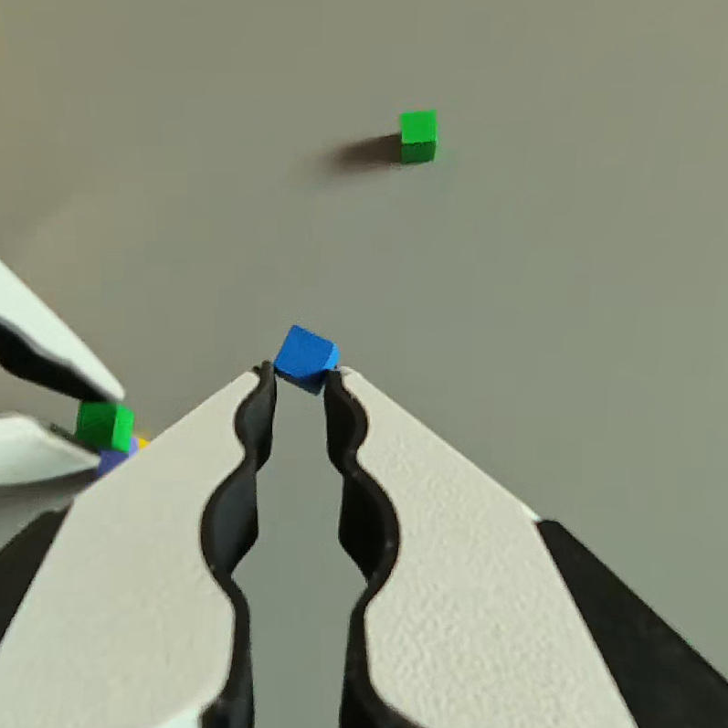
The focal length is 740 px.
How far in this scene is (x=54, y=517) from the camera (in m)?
0.089

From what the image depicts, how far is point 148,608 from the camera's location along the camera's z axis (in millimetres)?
76

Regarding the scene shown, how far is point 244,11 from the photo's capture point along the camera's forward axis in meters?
0.251

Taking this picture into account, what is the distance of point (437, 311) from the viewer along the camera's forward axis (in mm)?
219

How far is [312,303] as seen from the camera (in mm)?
221

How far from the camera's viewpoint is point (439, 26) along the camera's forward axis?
246 mm

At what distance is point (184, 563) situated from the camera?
83 mm
